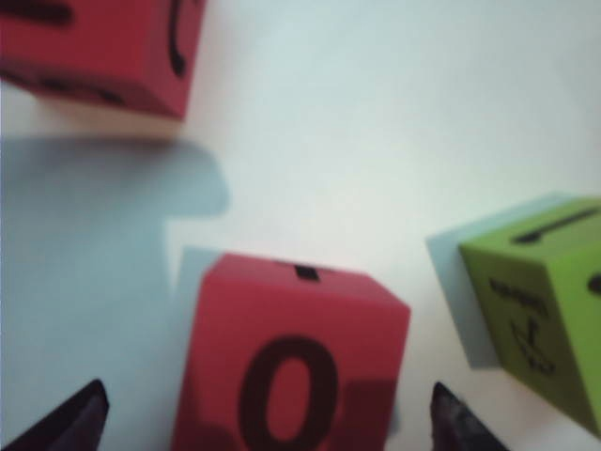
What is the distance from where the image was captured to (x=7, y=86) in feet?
0.46

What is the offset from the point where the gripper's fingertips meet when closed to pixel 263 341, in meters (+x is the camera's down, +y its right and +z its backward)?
(-0.011, -0.001, -0.004)

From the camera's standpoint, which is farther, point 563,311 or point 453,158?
point 453,158

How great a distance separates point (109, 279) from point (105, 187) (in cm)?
3.1

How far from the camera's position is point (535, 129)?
155 mm

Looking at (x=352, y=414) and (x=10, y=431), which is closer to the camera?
(x=352, y=414)

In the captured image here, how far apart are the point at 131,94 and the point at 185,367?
0.236 ft

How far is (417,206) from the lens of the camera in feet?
0.50

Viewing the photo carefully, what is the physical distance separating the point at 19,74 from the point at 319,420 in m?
0.12

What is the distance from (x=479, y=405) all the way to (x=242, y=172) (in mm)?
122

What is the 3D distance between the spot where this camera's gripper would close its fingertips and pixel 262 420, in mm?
9

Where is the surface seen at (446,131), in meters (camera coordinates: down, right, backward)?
(-0.034, 0.049, -0.152)

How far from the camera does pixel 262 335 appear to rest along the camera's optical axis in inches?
3.91

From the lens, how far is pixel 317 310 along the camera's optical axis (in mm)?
100

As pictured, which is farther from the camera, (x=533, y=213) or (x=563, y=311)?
(x=533, y=213)

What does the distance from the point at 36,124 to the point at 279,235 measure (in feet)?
0.29

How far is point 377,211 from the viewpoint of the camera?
0.15 metres

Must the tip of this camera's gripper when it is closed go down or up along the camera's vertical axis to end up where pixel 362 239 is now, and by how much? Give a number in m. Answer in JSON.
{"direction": "up", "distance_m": 0.033}

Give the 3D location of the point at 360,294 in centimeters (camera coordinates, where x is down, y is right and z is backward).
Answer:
(1.7, 1.3, -10.7)

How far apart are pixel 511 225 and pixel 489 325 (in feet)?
0.12

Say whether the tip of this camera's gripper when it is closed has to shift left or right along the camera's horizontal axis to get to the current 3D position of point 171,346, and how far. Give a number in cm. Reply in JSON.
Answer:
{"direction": "left", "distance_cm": 3.8}

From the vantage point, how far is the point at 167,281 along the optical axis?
14.7cm

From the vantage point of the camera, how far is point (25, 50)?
93 mm

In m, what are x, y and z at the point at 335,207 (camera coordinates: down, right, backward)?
(-0.007, 0.010, -0.150)

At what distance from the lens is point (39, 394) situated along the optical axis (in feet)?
0.48
